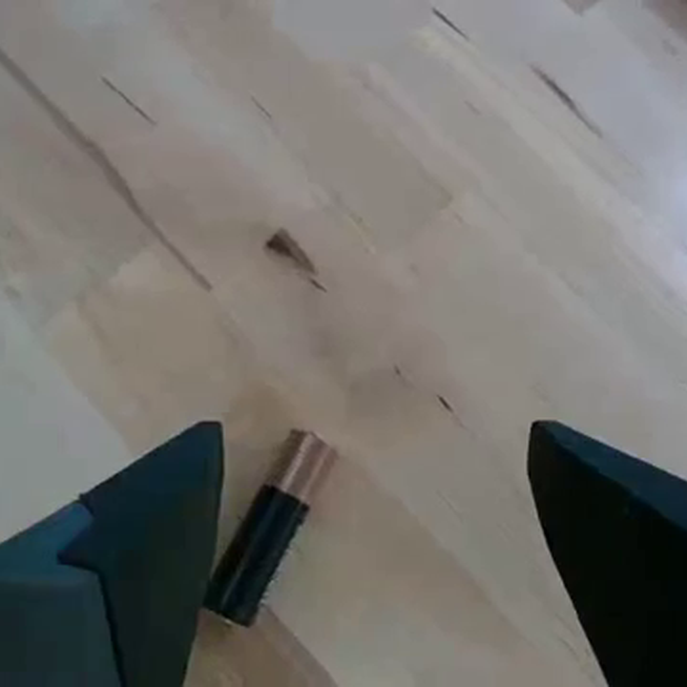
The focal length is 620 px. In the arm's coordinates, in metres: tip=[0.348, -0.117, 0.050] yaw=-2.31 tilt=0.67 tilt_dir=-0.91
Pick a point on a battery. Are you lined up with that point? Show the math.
Battery: at (266, 525)
Spot straight below the gripper: (341, 481)
Gap right in the picture ≈ -0.020 m
Gap up in the picture ≈ -0.012 m
Picture right, in the arm's axes = (cos(yaw), sin(yaw)) = (cos(-2.31), sin(-2.31)) = (-0.674, -0.739)
Picture up, in the arm's axes = (-sin(yaw), cos(yaw)) = (0.739, -0.674)
Move = gap right · picture right + gap up · picture up = -0.020 · (-0.674, -0.739) + (-0.012) · (0.739, -0.674) = (0.005, 0.023) m
Goal = tip + move = (0.348, -0.117) + (0.005, 0.023) = (0.353, -0.094) m
Length of the move = √(0.005² + 0.023²) = 0.024 m
Lined up (within 0.02 m)? 0.024 ≥ 0.02, so no
